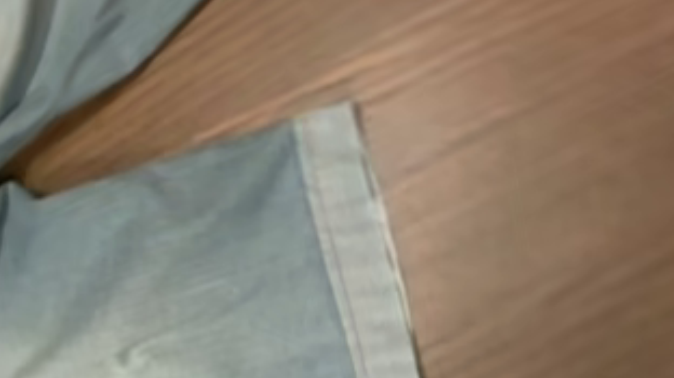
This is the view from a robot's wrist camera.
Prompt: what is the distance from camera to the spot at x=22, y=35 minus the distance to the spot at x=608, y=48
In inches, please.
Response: 2

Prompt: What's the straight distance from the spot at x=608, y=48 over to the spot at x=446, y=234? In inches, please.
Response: 5

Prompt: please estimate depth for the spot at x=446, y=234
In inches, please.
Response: 16

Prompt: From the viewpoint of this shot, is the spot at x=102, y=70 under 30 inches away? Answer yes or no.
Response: Yes

